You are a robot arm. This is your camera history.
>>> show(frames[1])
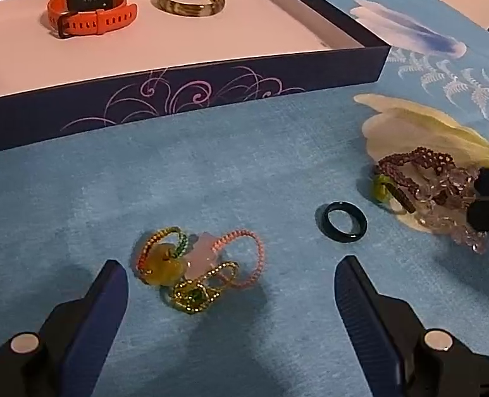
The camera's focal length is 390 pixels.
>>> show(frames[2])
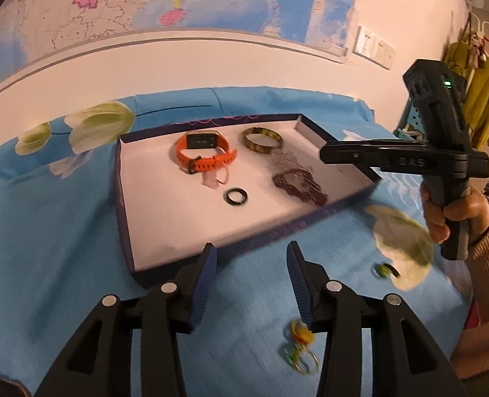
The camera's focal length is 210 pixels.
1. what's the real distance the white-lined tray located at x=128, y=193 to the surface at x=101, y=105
7.4 inches
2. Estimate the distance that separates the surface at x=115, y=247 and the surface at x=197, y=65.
12.1 inches
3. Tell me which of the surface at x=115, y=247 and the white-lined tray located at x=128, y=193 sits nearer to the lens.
the surface at x=115, y=247
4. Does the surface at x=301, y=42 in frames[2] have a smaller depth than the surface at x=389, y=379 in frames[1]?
nope
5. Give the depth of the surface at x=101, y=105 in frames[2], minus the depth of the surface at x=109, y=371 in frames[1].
5.2 inches
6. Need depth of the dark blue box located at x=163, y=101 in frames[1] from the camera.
7.9 inches
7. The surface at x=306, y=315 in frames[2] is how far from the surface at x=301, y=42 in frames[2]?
18.5 inches
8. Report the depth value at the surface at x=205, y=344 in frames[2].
4.5 inches
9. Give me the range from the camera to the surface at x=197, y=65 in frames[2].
11.6 inches
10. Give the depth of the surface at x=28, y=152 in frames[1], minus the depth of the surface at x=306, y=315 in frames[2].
4.1 inches
